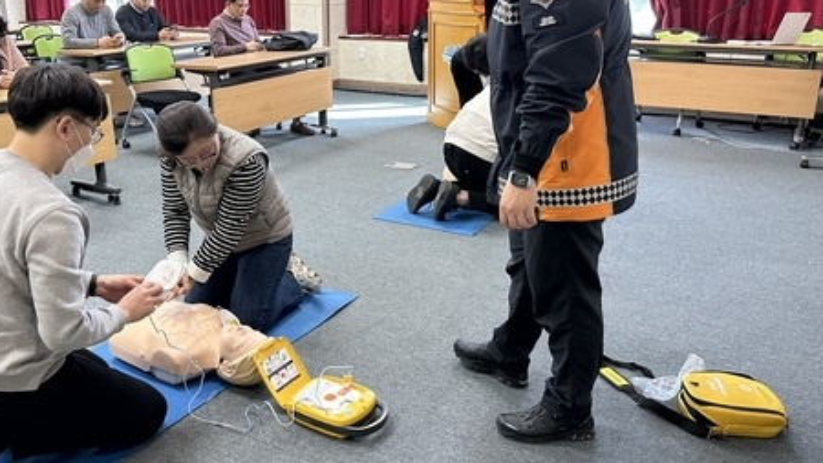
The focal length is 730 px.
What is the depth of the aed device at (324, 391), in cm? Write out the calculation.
Endpoints: (253, 358), (384, 425)
Physical size ≈ 43.1 cm
Size in pixels = √((384 − 253)² + (425 − 358)²) = 147 px
Distance from the camera = focal length × physical size / size in pixels = 730 × 43.1 / 147 = 214.0 cm
